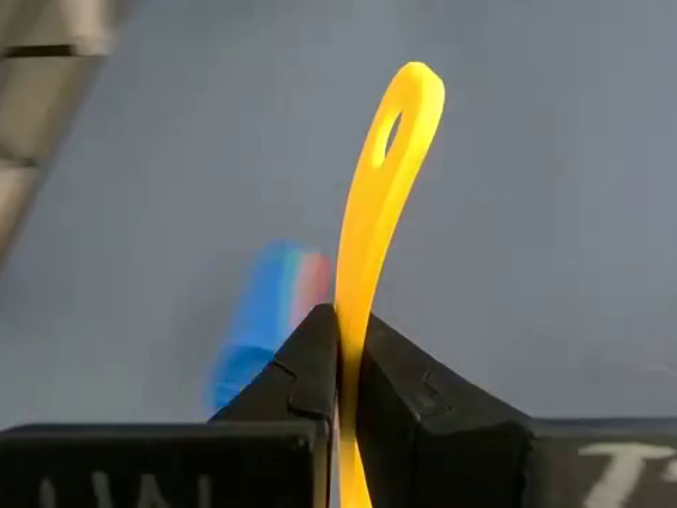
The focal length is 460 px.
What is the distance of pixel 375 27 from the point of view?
406 millimetres

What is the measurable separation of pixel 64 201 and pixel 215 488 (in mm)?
468

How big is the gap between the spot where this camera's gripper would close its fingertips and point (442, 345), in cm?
21.2

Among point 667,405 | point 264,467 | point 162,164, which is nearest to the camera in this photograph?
point 264,467

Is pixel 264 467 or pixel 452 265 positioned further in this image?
pixel 452 265

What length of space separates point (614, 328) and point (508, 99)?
177mm

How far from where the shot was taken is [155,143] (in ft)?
1.381

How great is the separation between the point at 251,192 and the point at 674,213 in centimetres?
29.2

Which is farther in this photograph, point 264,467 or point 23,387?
point 23,387

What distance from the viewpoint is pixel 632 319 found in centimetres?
28.9

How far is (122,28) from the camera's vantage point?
48.7cm

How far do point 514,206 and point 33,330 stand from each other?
40.1cm

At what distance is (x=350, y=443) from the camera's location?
0.096 metres

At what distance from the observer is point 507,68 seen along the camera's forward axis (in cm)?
36.3

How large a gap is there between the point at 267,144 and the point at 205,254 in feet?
0.350

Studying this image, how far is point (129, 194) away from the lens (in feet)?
1.338

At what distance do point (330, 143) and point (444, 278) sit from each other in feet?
0.470

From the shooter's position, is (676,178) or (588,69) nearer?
(676,178)

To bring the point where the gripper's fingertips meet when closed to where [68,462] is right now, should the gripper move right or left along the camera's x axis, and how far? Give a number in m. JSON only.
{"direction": "left", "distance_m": 0.023}

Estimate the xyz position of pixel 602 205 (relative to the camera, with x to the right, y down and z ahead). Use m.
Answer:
(0.172, -0.032, 0.314)

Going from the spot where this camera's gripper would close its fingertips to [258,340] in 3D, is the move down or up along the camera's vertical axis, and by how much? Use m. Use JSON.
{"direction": "down", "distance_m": 0.032}

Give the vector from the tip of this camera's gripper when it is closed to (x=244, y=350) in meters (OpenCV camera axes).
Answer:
(-0.058, 0.038, 0.159)

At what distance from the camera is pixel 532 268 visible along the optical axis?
31.1 centimetres

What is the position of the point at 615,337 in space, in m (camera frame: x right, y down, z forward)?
(0.165, 0.050, 0.288)

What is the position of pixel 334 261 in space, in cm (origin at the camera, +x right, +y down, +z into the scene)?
(-0.3, 0.6, 34.3)

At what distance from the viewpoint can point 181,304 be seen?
359 millimetres

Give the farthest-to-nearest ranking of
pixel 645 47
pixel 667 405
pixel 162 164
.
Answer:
pixel 162 164
pixel 645 47
pixel 667 405
